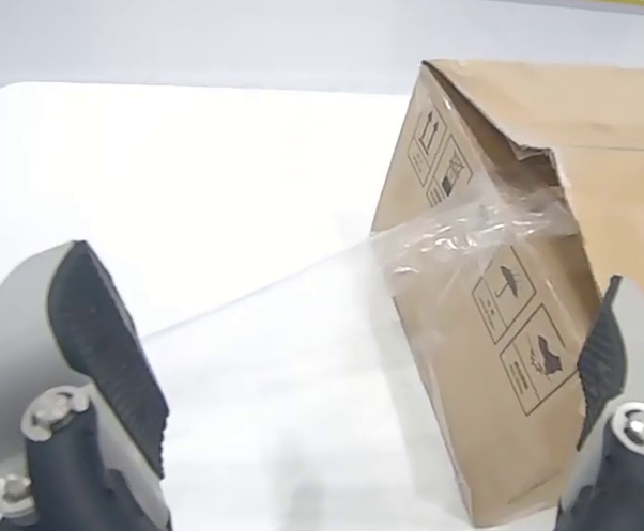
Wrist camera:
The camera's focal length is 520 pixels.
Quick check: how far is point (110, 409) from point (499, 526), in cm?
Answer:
About 28.7 cm, straight-line.
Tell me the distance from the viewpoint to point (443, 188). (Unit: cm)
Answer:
Maybe 29.1 cm.
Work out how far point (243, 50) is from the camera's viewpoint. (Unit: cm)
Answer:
Close to 174.1 cm.
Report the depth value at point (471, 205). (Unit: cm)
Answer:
I'd say 25.3 cm.
